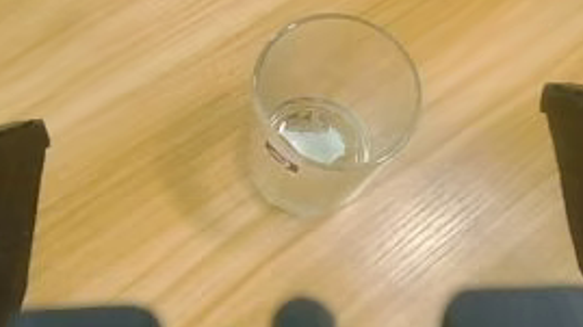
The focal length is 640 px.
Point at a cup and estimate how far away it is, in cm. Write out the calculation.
Location: (337, 83)
Edge pixels: (335, 16), (335, 206)
Size in pixels = 206 - 16 = 190 px
Actual size ≈ 9.1 cm
Depth = focal length · actual size / size in pixels = 640 · 9.1 / 190 = 30.7 cm
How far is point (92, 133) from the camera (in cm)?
33.4
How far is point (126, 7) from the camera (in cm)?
36.0
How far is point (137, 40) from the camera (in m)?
0.35
